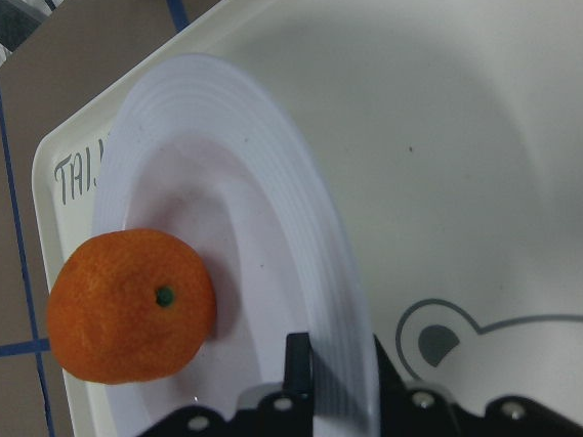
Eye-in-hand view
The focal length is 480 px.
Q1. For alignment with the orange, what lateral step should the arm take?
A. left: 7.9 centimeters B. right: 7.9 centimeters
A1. A

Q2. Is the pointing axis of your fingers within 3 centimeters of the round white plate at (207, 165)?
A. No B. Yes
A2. A

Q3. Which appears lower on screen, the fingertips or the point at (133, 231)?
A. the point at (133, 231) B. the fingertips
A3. B

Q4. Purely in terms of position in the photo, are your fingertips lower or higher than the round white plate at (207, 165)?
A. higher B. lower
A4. B

